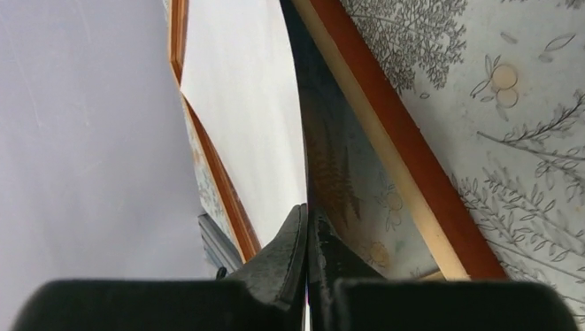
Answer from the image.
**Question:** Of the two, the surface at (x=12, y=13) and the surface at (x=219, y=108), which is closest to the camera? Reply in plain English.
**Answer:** the surface at (x=219, y=108)

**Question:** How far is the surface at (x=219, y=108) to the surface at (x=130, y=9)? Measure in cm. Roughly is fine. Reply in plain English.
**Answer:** Roughly 33 centimeters in a straight line.

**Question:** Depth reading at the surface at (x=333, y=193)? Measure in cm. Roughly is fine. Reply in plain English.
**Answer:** I'd say 27 centimeters.

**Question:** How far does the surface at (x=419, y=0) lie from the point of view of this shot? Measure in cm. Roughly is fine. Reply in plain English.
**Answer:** It's roughly 17 centimeters from the lens.

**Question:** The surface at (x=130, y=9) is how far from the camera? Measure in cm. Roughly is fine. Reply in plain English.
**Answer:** Close to 64 centimeters.

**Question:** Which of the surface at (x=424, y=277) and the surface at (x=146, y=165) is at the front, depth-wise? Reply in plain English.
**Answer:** The surface at (x=424, y=277) is the nearer one.

